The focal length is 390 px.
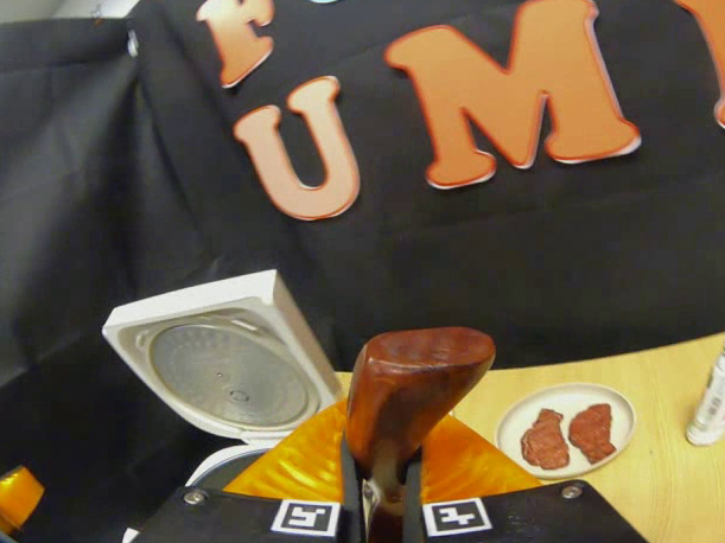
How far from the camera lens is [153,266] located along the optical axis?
1036 millimetres

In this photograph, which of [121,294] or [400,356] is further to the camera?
[121,294]

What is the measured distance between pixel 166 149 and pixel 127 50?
22.00 inches

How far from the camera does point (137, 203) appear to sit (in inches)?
39.72

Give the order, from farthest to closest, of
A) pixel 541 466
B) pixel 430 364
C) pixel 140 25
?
pixel 140 25
pixel 541 466
pixel 430 364

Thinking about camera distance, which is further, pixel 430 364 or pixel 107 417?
pixel 107 417

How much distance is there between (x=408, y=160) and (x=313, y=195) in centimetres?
23.7

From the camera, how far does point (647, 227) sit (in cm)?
50.2

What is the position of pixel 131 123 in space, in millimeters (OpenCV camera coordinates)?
(-782, -530, 1009)

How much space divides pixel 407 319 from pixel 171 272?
750mm

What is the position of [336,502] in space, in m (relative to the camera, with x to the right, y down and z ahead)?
(-0.007, 0.065, 0.078)

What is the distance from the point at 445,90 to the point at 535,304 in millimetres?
466

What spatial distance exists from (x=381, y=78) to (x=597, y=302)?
610mm

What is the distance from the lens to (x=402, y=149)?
64.8cm

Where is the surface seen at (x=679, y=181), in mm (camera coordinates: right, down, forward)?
(514, -146, 442)

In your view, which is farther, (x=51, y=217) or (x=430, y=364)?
(x=51, y=217)

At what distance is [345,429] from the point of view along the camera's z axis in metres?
0.103

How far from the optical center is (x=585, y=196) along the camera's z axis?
53.3 centimetres

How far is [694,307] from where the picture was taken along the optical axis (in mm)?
504

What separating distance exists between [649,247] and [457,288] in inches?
14.83

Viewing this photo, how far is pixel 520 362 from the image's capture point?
733mm

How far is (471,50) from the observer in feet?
1.643

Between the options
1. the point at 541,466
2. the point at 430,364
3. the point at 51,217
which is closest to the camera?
the point at 430,364
